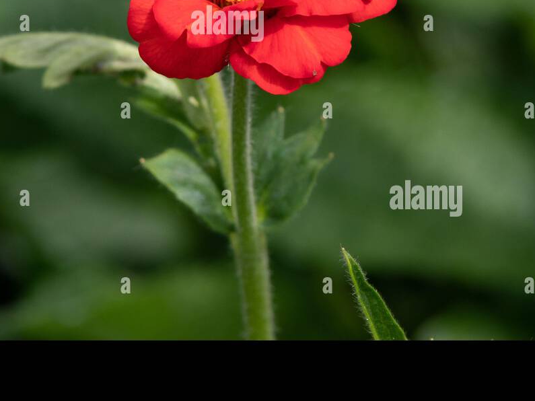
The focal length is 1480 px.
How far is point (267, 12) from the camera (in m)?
0.208
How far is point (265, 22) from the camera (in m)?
0.205
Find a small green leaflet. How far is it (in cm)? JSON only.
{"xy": [53, 58], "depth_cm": 22.3}
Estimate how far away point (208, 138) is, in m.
0.224
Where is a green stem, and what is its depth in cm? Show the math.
Position in the image: (250, 222)
Opposite edges: (233, 75), (257, 337)
Span in pixels = √((257 - 233)² + (337 - 75)²) = 263 px
True span ≈ 3.9 cm
Depth = focal length · true span / span in pixels = 1480 · 3.9 / 263 = 21.9 cm
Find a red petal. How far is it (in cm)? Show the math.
Position in the image: (301, 44)
Opposite edges: (243, 50), (350, 40)
Span in pixels = √((350 - 243)² + (50 - 40)²) = 107 px
True span ≈ 1.5 cm
Depth = focal length · true span / span in pixels = 1480 · 1.5 / 107 = 20.7 cm
